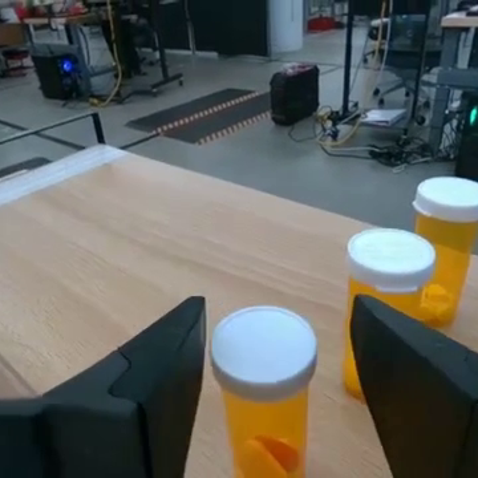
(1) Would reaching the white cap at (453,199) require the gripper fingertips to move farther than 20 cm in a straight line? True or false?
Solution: False.
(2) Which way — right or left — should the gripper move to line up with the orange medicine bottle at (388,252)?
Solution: right
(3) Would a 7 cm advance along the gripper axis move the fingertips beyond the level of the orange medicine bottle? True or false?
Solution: True.
